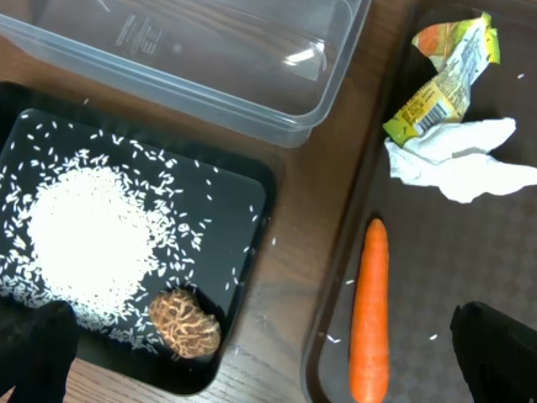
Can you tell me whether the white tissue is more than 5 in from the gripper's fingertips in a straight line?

Yes.

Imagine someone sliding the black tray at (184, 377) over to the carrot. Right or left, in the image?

Right.

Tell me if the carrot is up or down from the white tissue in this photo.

Down.

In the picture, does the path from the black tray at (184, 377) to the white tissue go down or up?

Up.

